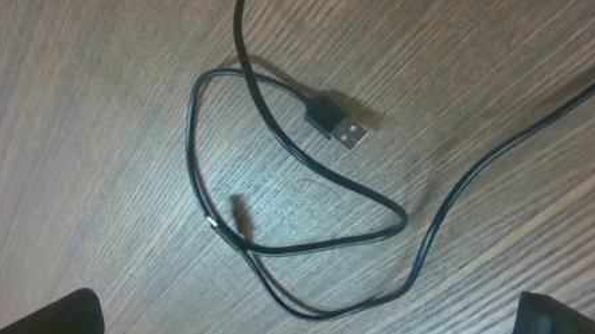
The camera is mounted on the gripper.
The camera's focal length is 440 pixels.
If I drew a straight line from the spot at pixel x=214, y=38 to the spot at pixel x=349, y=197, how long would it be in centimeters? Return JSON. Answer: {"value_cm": 10.5}
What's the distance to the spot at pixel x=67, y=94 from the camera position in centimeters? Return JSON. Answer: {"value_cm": 28.1}
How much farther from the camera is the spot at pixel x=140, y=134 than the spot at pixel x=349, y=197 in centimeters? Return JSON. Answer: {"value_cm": 4.9}
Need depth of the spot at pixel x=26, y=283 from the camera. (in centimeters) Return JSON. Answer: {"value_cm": 37.5}
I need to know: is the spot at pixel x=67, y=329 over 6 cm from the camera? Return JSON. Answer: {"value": true}
